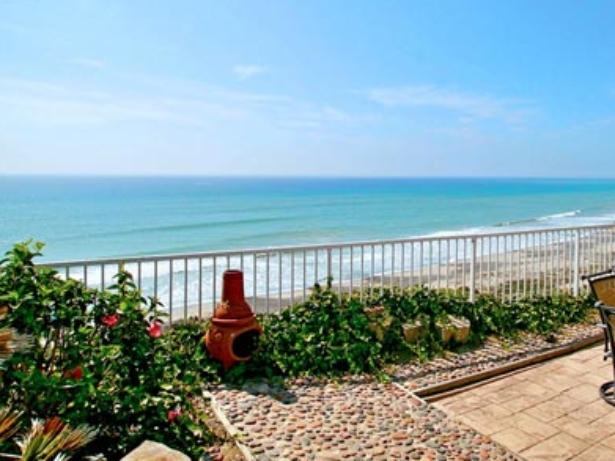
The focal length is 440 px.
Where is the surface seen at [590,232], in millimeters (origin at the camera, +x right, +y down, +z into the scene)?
(4324, 33, 6109)

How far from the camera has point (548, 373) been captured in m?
4.16

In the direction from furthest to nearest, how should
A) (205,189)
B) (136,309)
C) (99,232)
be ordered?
(205,189)
(99,232)
(136,309)

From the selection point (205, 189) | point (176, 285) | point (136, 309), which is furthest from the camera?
point (205, 189)

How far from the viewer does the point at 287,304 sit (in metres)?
5.91

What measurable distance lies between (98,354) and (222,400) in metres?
1.64

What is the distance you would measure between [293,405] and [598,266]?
5.44 metres

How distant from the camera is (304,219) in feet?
104

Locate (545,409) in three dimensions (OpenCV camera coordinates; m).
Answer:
(1.96, 1.46, 3.50)

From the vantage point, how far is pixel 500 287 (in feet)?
18.6

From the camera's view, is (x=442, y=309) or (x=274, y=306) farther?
(x=274, y=306)

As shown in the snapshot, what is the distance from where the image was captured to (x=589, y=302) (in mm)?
5812

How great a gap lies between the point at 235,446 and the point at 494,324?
131 inches

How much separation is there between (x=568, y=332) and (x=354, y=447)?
11.4 feet

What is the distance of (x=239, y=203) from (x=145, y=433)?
4039 cm

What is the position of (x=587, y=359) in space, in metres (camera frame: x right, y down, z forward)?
(2.98, 1.37, 4.40)

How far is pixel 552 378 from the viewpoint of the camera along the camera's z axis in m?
4.05

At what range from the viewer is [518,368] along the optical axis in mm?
4331

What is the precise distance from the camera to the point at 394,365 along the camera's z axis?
4.58 meters

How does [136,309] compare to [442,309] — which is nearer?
[136,309]

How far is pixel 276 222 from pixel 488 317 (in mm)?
24993

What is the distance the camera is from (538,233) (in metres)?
5.64

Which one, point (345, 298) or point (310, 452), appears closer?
point (310, 452)
